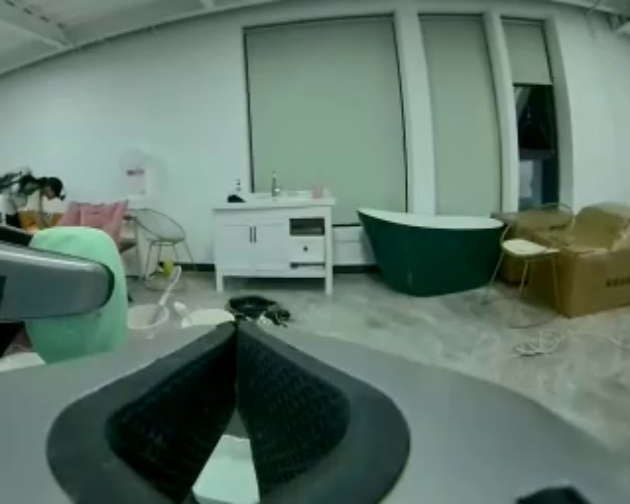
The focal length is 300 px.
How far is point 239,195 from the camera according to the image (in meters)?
2.746

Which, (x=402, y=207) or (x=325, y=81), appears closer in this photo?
(x=325, y=81)

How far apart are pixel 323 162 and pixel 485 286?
1.850 metres

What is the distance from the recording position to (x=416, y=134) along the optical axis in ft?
8.973

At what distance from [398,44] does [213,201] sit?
8.140 feet

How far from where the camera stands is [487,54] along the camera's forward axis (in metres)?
2.636

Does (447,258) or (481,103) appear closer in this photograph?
(447,258)

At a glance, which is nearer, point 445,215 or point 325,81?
point 325,81

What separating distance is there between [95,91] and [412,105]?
3.482 m

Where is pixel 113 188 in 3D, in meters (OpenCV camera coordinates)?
(-2.216, -0.633, 2.742)

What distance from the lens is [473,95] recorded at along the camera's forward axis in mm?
2751

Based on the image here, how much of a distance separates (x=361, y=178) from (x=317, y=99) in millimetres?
896

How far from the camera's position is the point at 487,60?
2653 mm

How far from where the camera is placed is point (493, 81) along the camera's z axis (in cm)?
272.1

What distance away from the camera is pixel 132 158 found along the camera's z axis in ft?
8.740

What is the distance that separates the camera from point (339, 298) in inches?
99.71

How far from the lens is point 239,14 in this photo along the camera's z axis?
2.323 m

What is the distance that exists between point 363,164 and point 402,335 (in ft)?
5.446

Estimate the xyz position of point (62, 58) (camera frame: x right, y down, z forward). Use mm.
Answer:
(-3051, -2286, 2259)

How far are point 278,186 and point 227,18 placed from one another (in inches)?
73.05

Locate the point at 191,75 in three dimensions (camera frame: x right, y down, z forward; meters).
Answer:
(-1.203, -1.772, 2.470)
